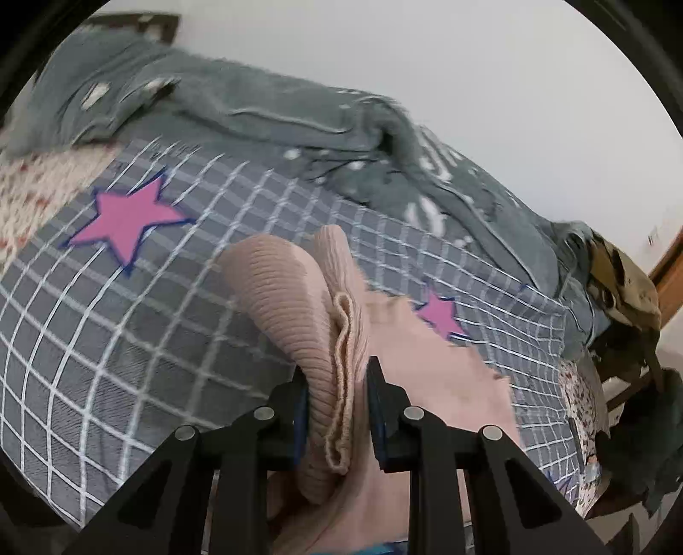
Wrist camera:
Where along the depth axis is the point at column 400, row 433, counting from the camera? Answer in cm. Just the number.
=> 7.6
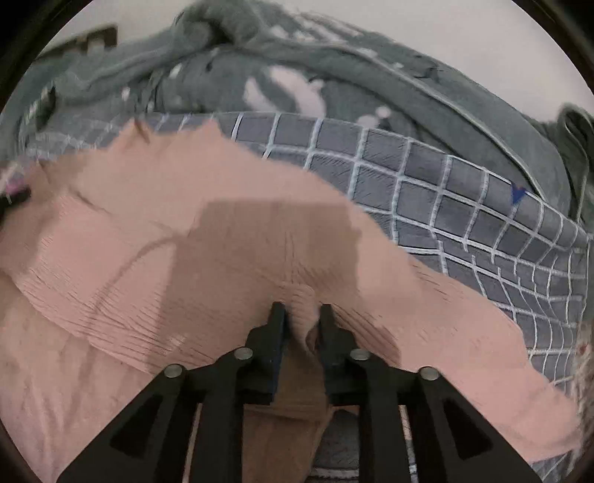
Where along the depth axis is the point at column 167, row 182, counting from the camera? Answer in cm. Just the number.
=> 15.9
